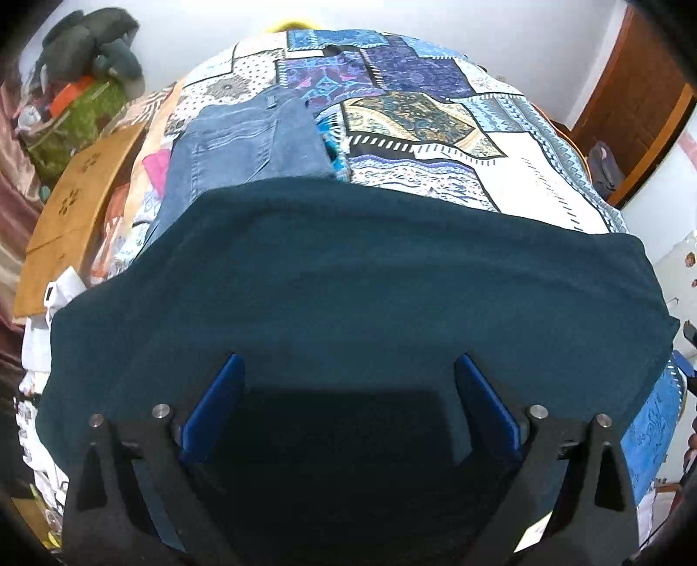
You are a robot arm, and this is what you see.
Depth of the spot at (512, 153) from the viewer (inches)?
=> Approx. 12.4 in
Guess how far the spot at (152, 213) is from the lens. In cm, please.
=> Approx. 29.0 cm
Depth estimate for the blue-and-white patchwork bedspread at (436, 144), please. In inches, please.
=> Approx. 11.7 in
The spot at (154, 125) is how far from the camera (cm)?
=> Approx. 38.9 cm
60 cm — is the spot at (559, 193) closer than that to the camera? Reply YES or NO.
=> YES
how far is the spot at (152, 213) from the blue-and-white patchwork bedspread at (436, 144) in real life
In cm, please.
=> Approx. 39.2 cm
